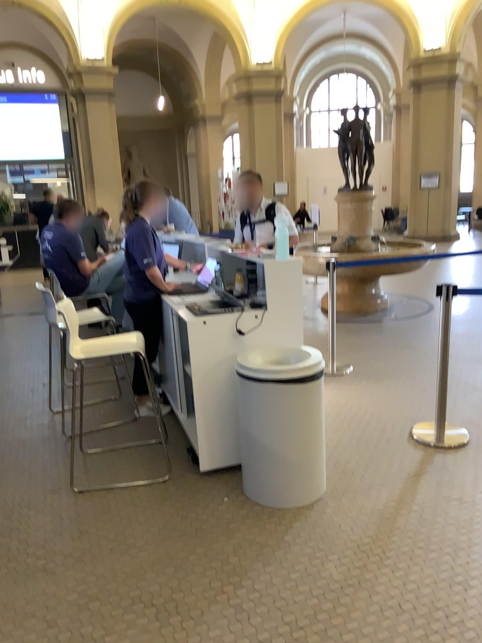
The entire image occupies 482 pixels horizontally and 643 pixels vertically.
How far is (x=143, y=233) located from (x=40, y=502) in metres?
1.70

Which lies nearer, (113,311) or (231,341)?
(231,341)

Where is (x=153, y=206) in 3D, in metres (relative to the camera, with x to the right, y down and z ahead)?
(-0.60, -0.77, 3.61)

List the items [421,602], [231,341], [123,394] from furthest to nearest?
[123,394] → [231,341] → [421,602]

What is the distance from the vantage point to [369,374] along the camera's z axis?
447 cm

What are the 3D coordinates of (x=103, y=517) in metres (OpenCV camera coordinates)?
(-0.69, 0.98, 2.65)

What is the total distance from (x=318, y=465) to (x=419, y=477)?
0.60m

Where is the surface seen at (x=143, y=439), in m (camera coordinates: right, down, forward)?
(-0.65, 0.79, 3.50)

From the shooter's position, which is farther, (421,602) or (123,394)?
(123,394)

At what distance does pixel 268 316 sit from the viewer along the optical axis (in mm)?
3020

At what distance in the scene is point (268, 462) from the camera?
103 inches

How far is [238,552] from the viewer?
7.68 feet

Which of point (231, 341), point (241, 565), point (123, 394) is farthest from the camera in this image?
point (123, 394)

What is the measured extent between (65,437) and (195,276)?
139 centimetres

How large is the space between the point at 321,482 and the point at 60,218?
10.0 ft

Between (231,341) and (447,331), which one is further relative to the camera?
(447,331)

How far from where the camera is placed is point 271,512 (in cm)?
263

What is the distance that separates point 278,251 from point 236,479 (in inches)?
50.9

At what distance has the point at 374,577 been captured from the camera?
2.15 metres

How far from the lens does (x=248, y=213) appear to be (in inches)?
163

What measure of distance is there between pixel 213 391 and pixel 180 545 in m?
0.82

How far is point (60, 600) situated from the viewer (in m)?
2.10

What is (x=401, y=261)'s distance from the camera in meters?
4.83
